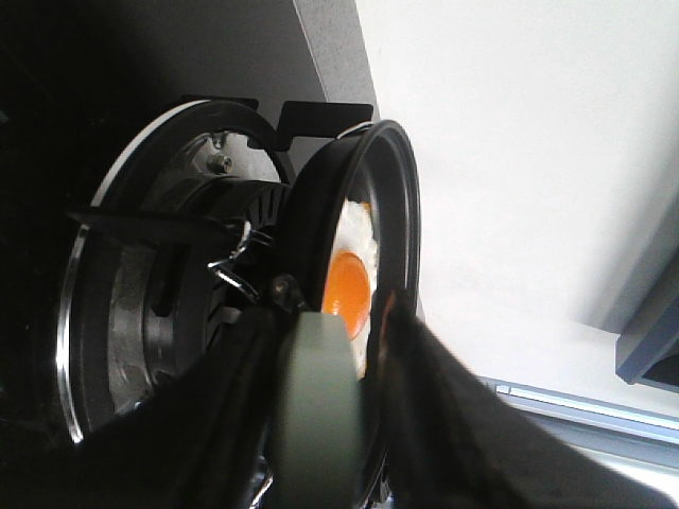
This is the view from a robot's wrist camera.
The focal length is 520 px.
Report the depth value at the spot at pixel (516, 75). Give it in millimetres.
412 millimetres
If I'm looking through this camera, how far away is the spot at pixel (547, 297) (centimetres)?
73.4 centimetres
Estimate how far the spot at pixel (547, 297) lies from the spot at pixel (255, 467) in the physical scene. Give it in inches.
28.1 inches
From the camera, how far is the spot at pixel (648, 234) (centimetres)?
55.6 centimetres
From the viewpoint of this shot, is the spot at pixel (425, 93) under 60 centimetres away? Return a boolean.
true
